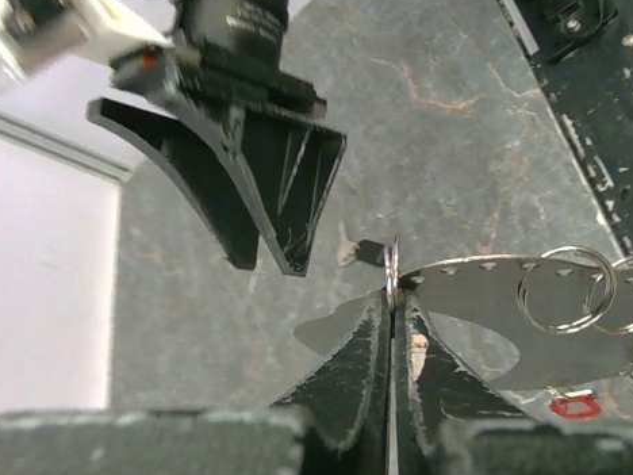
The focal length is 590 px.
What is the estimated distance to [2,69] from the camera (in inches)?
10.06

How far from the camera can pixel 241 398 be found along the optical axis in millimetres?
646

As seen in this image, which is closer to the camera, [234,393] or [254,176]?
[254,176]

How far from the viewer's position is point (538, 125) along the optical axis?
47.7 centimetres

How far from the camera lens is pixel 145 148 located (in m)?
0.324

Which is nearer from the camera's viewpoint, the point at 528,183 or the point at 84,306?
the point at 528,183

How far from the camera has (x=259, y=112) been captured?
285 mm

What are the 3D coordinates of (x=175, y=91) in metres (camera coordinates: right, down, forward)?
(-0.059, -0.062, 0.257)

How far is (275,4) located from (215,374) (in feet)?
1.598

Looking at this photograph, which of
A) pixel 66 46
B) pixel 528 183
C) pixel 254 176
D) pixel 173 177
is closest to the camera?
pixel 66 46

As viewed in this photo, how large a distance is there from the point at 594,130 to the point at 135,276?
27.36 inches

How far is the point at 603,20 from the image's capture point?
1.478 feet

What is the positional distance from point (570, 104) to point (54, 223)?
31.73 inches

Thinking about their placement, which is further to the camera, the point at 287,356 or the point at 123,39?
the point at 287,356

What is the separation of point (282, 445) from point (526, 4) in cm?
56.9

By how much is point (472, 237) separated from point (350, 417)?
0.436m

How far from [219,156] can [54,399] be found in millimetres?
676

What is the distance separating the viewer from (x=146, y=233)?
36.76 inches

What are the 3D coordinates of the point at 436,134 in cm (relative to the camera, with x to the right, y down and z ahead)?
(11.7, -10.1, 56.1)

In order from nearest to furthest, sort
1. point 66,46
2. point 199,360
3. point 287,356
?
point 66,46 → point 287,356 → point 199,360

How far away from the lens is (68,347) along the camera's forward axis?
0.887m

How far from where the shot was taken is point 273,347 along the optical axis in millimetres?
634

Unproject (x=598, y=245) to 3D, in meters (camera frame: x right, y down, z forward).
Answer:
(0.207, 0.006, 0.406)
